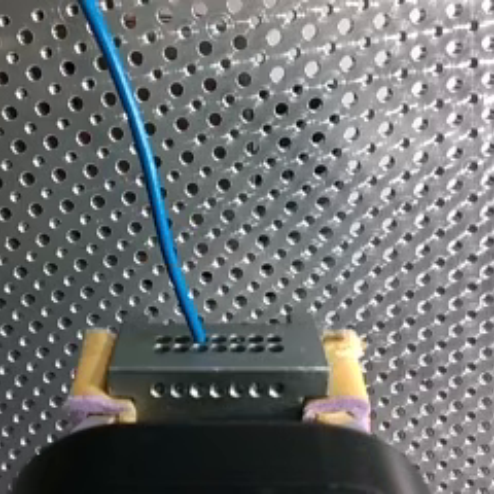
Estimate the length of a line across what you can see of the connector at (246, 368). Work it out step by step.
Real span: about 4.0 cm
Opposite edges: (106, 377), (325, 364)
Span in pixels = sqrt((325 - 106)^2 + (377 - 364)^2) = 219 px
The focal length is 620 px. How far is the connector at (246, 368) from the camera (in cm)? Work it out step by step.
Distance from the camera = focal length * real span / span in pixels = 620 * 4.0 / 219 = 11.3 cm
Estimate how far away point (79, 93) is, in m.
0.365
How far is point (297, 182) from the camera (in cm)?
38.3
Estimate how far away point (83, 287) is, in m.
0.410
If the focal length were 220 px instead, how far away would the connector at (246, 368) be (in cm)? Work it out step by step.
Distance from the camera = focal length * real span / span in pixels = 220 * 4.0 / 219 = 4.0 cm
